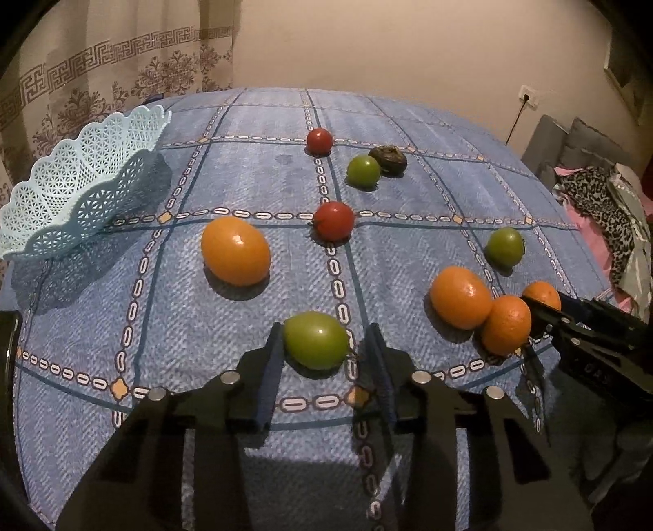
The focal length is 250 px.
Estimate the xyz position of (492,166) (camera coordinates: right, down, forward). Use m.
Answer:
(0.252, -0.154, 0.293)

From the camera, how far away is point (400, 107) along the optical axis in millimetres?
408

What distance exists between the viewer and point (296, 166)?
0.720 feet

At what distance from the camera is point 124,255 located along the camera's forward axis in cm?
13.4

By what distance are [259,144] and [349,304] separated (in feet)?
0.644

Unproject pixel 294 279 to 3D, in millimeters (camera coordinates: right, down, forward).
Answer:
(-18, 6, 148)

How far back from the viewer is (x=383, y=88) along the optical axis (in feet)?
2.912

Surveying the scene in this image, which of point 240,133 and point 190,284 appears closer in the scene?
point 190,284

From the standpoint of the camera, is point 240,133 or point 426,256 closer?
point 426,256

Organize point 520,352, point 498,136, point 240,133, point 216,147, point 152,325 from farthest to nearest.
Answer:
point 498,136 → point 240,133 → point 216,147 → point 520,352 → point 152,325

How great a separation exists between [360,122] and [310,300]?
28.7cm

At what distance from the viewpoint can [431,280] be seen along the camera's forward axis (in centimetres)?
16.1

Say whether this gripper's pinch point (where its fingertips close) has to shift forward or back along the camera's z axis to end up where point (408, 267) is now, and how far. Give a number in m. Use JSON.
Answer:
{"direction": "forward", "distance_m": 0.035}

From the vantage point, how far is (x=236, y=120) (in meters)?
0.266

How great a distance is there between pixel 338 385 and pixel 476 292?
9.2cm

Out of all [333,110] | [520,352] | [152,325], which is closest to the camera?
[152,325]

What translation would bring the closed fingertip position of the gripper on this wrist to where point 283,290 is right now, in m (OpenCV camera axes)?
(-0.023, -0.022, 0.012)

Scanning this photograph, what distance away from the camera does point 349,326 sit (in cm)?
13.5

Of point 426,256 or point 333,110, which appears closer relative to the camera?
point 426,256

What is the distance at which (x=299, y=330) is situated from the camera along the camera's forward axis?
10.7 cm

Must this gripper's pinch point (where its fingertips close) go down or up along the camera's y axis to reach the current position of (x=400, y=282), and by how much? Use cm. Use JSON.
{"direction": "up", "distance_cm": 2.6}

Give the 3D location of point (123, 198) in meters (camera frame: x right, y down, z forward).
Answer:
(-0.140, -0.049, 0.129)

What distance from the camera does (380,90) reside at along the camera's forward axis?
89.9 cm

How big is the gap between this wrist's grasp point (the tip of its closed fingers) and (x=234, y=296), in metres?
0.054

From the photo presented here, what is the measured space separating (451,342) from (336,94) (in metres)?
0.480

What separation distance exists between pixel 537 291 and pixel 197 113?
0.441 m
